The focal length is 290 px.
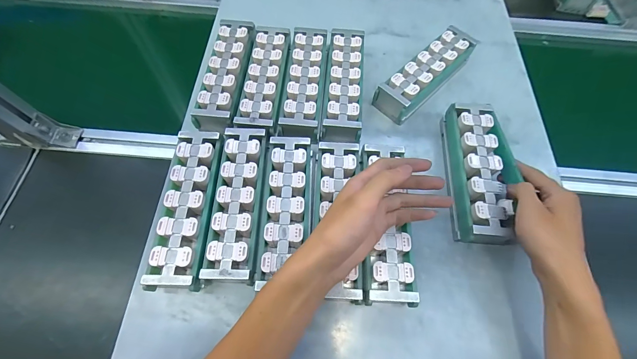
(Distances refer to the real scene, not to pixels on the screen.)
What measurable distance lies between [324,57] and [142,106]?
0.562 meters

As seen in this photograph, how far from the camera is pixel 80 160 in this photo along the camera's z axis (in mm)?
443

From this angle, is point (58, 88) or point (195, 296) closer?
point (195, 296)

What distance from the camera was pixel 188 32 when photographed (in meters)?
0.759

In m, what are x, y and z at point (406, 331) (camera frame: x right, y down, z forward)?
(0.100, 0.174, 0.329)

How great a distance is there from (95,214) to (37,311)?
5.09 inches

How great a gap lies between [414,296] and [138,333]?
304mm

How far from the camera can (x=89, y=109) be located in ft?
2.102

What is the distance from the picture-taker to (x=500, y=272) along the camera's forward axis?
0.358 meters

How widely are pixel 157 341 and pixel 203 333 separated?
0.160 ft

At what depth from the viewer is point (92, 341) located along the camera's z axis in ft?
1.069

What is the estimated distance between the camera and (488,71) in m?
0.502

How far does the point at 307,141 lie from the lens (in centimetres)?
37.9

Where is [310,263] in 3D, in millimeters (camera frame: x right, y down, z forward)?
(-7, 71, 242)

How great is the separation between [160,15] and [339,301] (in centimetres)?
75.2

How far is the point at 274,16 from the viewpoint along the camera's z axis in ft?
1.825

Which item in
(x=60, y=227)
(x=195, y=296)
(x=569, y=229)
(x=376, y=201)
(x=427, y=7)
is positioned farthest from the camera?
(x=427, y=7)

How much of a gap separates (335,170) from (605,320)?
0.948ft

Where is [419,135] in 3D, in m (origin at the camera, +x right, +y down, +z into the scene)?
(0.156, -0.068, 0.442)

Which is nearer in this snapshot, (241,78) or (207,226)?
(207,226)

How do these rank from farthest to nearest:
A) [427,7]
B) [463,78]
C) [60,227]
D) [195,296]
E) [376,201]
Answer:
1. [427,7]
2. [463,78]
3. [60,227]
4. [195,296]
5. [376,201]

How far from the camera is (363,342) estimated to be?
12.76 inches

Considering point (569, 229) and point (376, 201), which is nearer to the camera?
point (376, 201)
